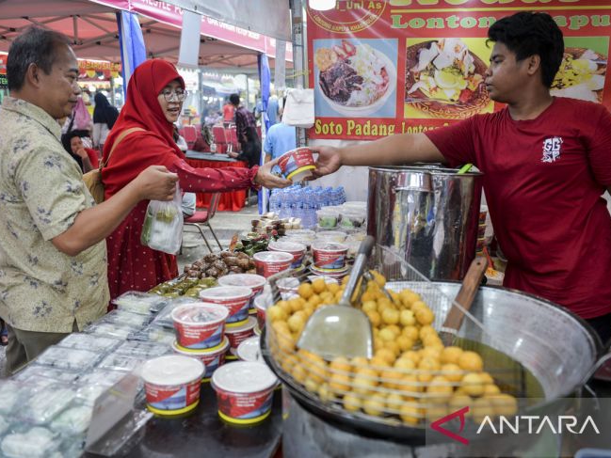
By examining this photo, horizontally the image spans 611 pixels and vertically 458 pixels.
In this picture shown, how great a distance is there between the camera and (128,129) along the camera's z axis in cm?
263

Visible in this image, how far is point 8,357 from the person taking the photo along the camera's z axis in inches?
83.4

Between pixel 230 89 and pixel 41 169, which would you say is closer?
pixel 41 169

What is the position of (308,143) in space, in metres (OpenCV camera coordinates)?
(0.02, -0.64, 3.60)

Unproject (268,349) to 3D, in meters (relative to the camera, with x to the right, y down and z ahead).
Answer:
(-0.08, 0.26, 1.04)

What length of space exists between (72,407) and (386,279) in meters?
0.91

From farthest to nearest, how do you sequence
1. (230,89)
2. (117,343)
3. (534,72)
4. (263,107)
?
(230,89), (263,107), (534,72), (117,343)

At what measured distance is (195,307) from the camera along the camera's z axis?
4.79 feet

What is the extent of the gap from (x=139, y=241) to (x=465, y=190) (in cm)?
180

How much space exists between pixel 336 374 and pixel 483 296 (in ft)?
1.90

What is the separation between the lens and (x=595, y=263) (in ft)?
6.15

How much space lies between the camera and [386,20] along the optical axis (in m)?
3.26

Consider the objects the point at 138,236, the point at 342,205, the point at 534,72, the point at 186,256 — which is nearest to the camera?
the point at 534,72

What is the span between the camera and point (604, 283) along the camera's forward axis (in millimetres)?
1880

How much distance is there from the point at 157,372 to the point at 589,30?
3261 millimetres

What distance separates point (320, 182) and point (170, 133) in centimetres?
128

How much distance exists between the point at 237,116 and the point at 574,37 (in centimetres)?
775

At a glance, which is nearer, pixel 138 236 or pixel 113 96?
pixel 138 236

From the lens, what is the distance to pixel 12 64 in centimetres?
180

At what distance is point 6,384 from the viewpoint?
1281 millimetres

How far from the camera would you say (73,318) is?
1.90 meters

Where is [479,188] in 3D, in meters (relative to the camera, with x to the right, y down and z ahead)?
(0.64, -0.15, 1.74)
